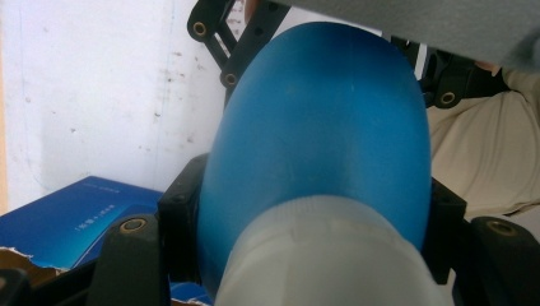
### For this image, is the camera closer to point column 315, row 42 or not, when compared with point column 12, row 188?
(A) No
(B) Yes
B

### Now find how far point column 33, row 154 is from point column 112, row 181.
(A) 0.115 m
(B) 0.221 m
A

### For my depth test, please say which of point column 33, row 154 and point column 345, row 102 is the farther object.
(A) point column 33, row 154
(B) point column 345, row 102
A

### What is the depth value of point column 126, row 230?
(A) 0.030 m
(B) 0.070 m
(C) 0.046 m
B

